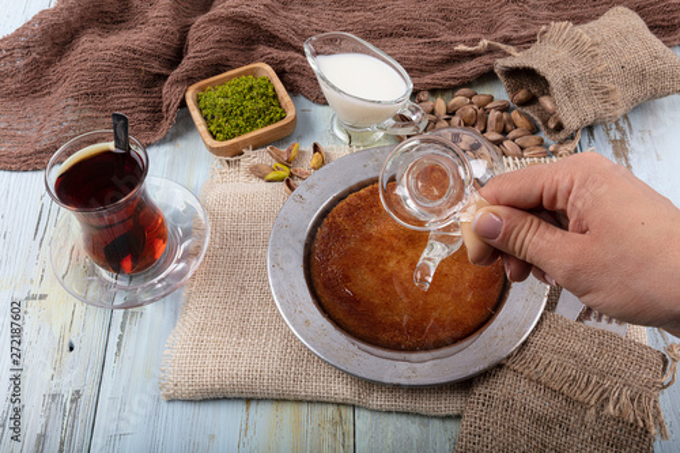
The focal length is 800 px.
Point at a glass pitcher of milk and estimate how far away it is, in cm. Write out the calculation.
Pixel: (363, 89)
Edge pixels: (314, 37), (405, 133)
Span in the image = √((405 - 314)² + (133 - 37)²) = 132 px
Real span ≈ 10.0 cm
Distance = focal length × real span / span in the image = 800 × 10.0 / 132 = 60.6 cm
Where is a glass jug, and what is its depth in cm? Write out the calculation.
Pixel: (438, 189)
Edge pixels: (414, 280), (456, 128)
Span in the image = √((456 - 414)² + (280 - 128)²) = 158 px
Real span ≈ 10.1 cm
Distance = focal length × real span / span in the image = 800 × 10.1 / 158 = 51.1 cm
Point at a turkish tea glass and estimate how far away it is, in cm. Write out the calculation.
Pixel: (109, 202)
Edge pixels: (75, 138), (143, 271)
Span in the image = √((143 - 75)² + (271 - 138)²) = 149 px
Real span ≈ 9.4 cm
Distance = focal length × real span / span in the image = 800 × 9.4 / 149 = 50.5 cm
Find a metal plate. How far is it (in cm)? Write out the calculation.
Pixel: (343, 343)
Edge pixels: (275, 223), (487, 367)
Span in the image = √((487 - 275)² + (367 - 223)²) = 256 px
Real span ≈ 16.2 cm
Distance = focal length × real span / span in the image = 800 × 16.2 / 256 = 50.6 cm
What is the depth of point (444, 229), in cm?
50.4
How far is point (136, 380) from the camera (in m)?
0.53
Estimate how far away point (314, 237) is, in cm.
53.5
